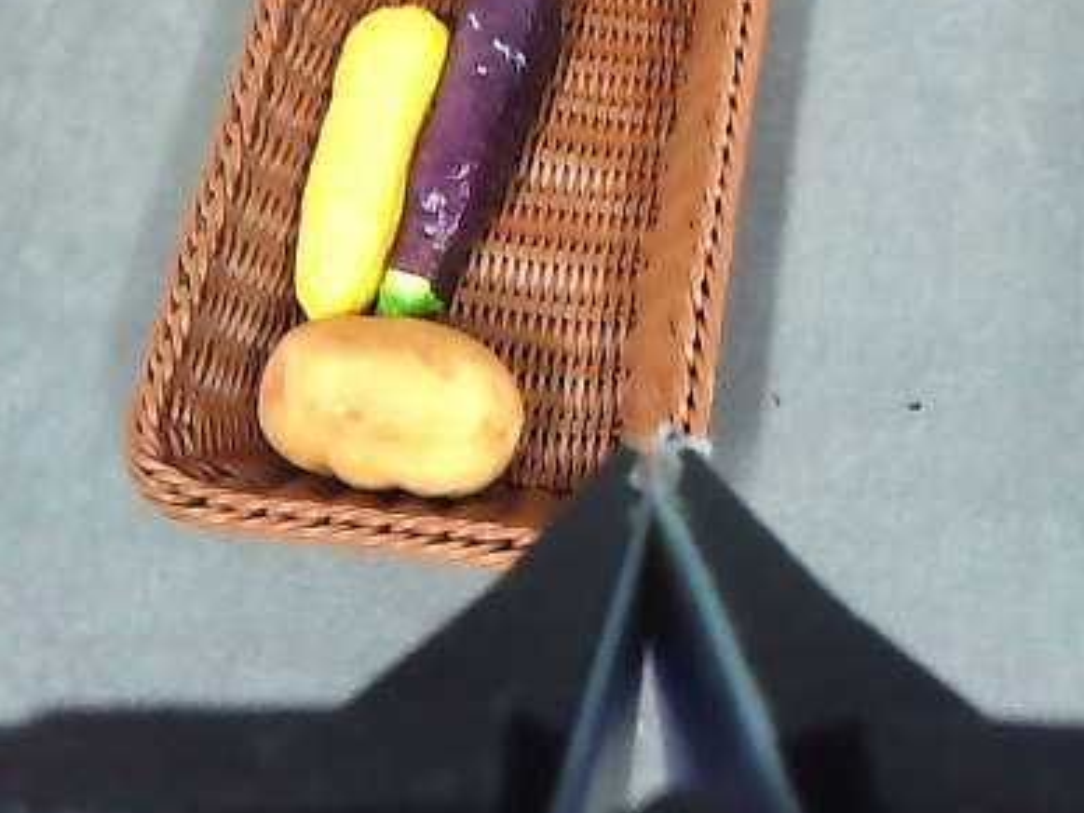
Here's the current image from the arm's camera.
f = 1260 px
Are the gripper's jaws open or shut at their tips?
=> Shut at the tips
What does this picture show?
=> A dark gripper is poised over a wicker basket containing a potato, an eggplant and a long yellow item.
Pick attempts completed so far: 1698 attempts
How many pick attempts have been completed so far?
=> 1698 attempts
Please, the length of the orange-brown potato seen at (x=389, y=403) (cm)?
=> about 9.2cm
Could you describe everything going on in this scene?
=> A brown woven basket sits on a grey surface, holding a long yellow vegetable-like item, a purple eggplant with a green end, and a tan potato. The dark jaws of a gripper reach in from the bottom of the picture, with their tips together near the basket's right-hand edge.
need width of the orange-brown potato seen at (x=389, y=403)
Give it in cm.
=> about 5.9cm
